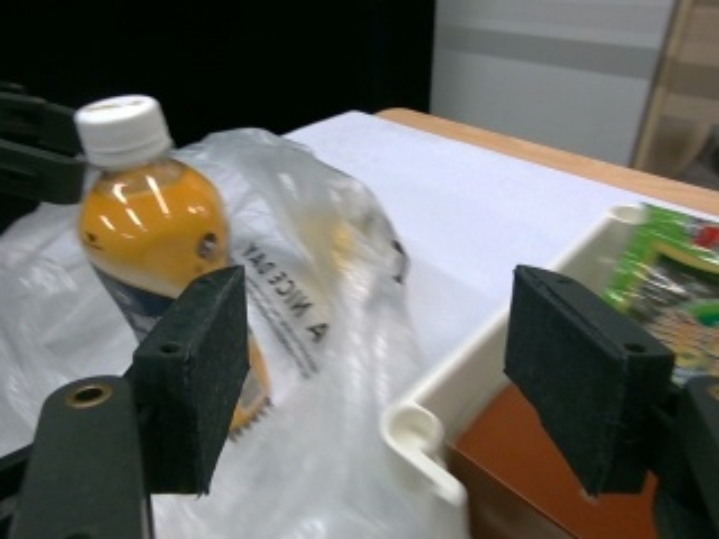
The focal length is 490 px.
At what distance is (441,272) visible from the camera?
353 millimetres

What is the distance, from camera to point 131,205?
16.0cm

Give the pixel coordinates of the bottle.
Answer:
[149, 225]

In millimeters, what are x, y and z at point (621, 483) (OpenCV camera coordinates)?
(38, 32, 73)

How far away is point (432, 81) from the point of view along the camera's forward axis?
1.70 m

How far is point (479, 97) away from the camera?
5.301ft

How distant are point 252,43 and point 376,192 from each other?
107.0 cm

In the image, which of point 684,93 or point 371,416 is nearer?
point 371,416

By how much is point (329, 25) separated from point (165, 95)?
0.55m

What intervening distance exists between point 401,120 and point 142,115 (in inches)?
20.62

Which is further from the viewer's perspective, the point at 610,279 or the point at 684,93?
the point at 684,93

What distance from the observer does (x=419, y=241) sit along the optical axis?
38.8cm

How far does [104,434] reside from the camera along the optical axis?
0.197 feet

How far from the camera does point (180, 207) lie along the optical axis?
0.16m

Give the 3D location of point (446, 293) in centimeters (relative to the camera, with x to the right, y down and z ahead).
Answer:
(5.8, 1.6, 33.4)

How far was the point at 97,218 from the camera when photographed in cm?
16.1

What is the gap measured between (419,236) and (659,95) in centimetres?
122.1

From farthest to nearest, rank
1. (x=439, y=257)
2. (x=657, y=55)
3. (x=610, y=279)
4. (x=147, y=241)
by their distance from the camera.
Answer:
(x=657, y=55), (x=439, y=257), (x=610, y=279), (x=147, y=241)
